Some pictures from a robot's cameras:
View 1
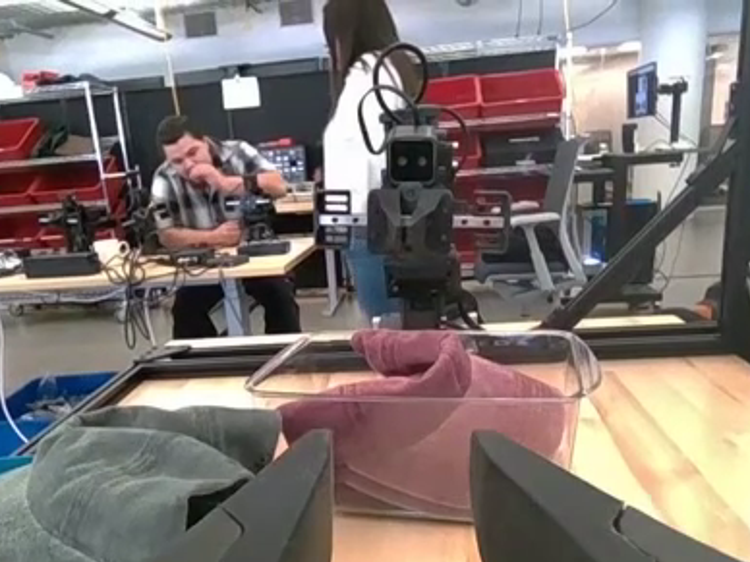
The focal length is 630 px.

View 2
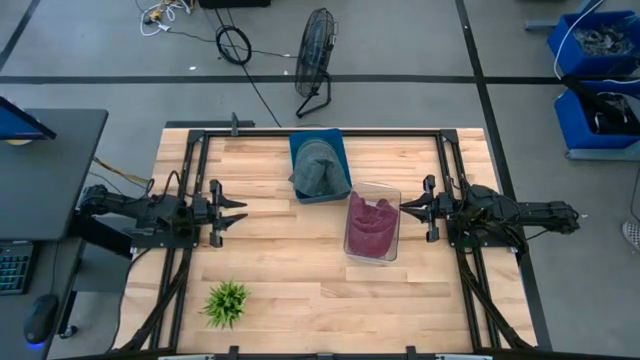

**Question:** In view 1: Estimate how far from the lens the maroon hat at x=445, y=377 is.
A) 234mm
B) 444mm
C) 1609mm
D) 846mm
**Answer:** B

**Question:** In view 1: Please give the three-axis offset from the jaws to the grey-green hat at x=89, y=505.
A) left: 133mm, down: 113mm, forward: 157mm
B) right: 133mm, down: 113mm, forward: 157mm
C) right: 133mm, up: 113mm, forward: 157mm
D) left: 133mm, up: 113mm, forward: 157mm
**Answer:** A

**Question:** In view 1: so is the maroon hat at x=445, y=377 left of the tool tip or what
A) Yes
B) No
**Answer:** B

